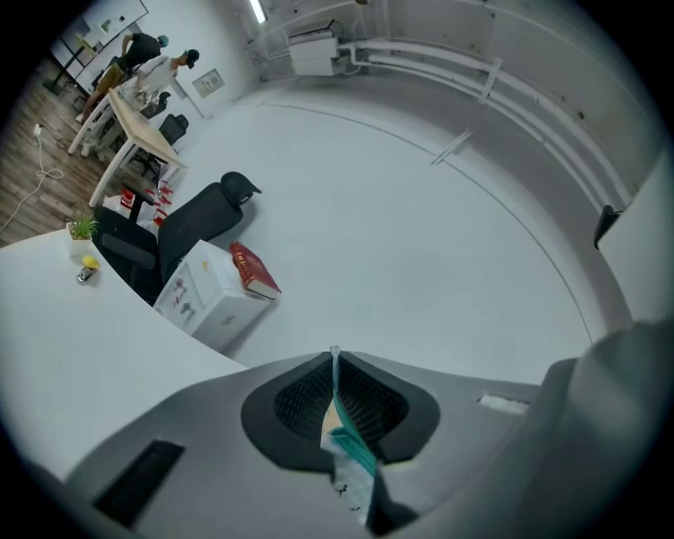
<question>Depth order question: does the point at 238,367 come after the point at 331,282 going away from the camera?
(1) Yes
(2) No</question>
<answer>(2) No</answer>
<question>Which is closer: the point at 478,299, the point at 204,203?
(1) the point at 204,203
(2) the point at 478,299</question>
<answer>(2) the point at 478,299</answer>
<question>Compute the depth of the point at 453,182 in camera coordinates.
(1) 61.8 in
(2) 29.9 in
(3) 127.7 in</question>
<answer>(2) 29.9 in</answer>
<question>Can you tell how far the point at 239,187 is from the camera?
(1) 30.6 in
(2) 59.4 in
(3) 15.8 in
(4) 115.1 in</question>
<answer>(1) 30.6 in</answer>
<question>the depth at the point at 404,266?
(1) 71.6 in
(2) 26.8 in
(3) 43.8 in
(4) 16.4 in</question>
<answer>(2) 26.8 in</answer>
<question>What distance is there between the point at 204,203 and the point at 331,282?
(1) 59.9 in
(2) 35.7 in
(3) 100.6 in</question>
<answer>(2) 35.7 in</answer>
